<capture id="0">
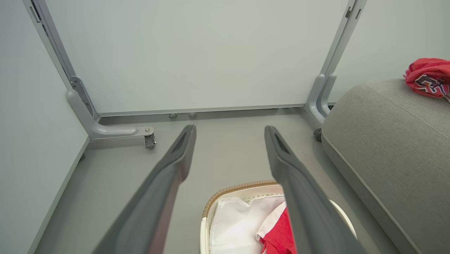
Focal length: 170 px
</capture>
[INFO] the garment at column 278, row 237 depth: 41.3 centimeters
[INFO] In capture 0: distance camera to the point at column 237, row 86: 77.0 centimeters
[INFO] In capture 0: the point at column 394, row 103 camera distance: 44.4 centimeters
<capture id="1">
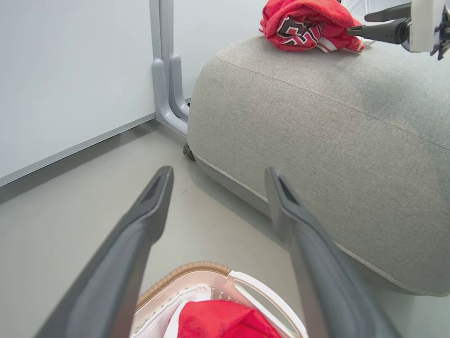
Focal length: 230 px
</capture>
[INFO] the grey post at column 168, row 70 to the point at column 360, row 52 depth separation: 30.3 centimeters
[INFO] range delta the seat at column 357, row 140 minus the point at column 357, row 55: -8.3 centimeters
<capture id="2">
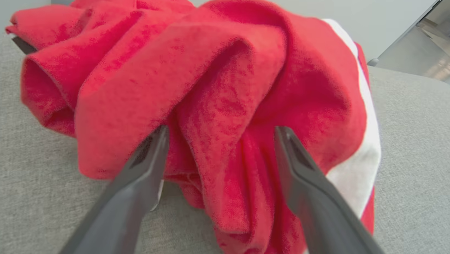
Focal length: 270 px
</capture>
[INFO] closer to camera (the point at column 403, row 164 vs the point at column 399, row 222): the point at column 399, row 222
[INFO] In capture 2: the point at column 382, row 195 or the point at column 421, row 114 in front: the point at column 382, row 195
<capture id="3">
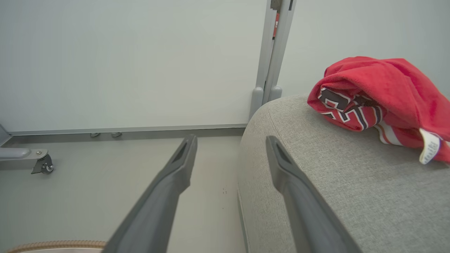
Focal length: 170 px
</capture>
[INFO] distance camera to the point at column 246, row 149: 36.0 centimeters
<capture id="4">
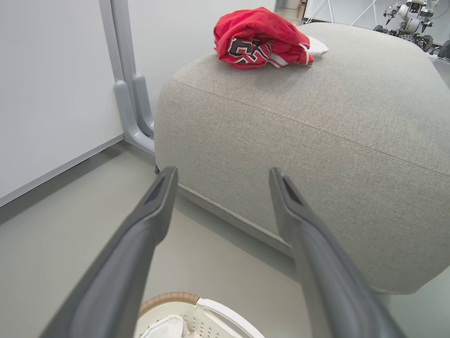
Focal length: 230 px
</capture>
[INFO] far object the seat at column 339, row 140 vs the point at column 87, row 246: the point at column 87, row 246
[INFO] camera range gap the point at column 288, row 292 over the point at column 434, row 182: 19.9 centimeters
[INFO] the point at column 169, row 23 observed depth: 73.3 centimeters
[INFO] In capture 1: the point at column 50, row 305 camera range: 37.6 centimeters
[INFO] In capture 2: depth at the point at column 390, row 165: 29.0 centimeters
